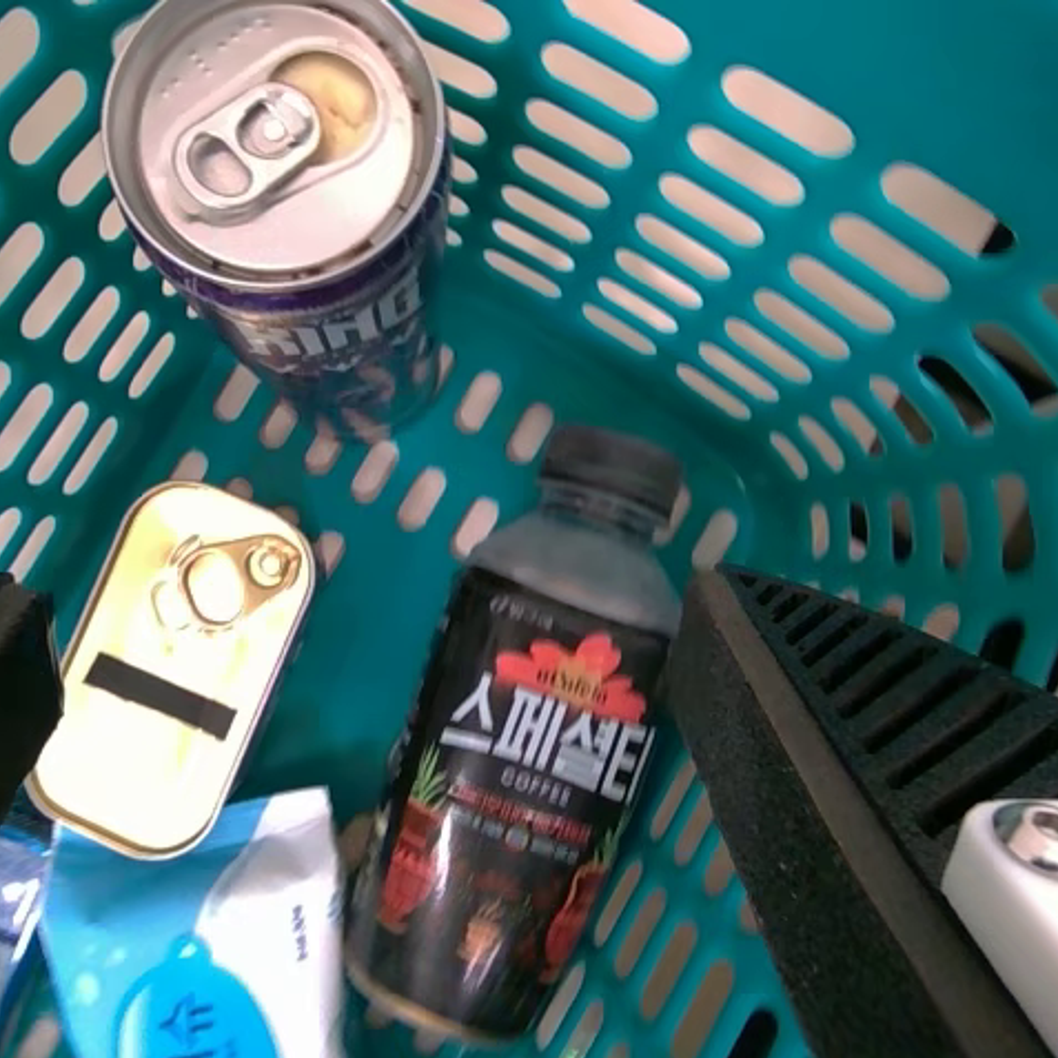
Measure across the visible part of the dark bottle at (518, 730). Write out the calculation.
Physical size ≈ 6.2 cm
Endpoints: (417, 695), (645, 776)
Size in the image = √((645 - 417)² + (776 - 695)²) = 242 px
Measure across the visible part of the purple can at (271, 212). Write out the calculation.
Physical size ≈ 5.2 cm
Endpoints: (123, 212), (446, 212)
Size in the image = 446 - 123 = 323 px
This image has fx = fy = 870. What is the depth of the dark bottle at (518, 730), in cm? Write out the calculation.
Distance = focal length × physical size / size in the image = 870 × 6.2 / 242 = 22.3 cm
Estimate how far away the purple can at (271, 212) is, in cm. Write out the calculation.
Distance = focal length × physical size / size in the image = 870 × 5.2 / 323 = 14.0 cm
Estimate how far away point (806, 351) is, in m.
0.213
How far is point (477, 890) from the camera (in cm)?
21.6
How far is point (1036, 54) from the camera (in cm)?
12.1
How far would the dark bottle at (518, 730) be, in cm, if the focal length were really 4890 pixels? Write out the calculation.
Distance = focal length × physical size / size in the image = 4890 × 6.2 / 242 = 125.3 cm
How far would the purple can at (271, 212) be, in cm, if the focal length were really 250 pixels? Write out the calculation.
Distance = focal length × physical size / size in the image = 250 × 5.2 / 323 = 4.0 cm
